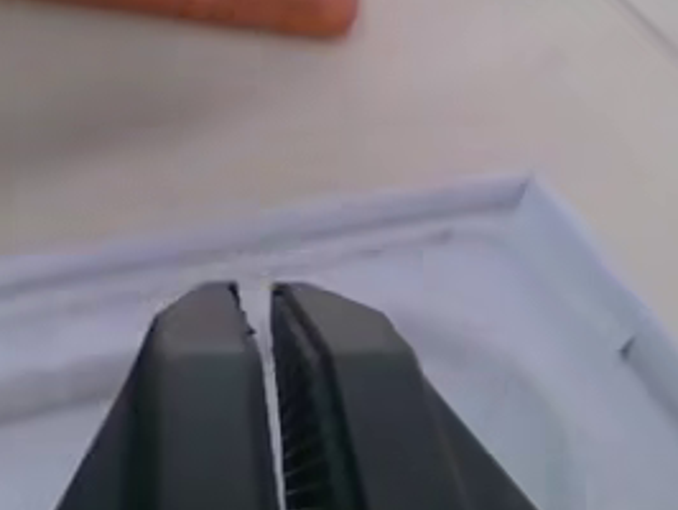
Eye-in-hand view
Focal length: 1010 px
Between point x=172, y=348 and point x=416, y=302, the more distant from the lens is point x=416, y=302.
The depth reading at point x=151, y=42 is 25 cm.
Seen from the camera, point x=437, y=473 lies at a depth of 7 cm.
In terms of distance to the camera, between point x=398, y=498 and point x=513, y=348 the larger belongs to point x=513, y=348.
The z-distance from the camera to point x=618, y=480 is 18 cm.
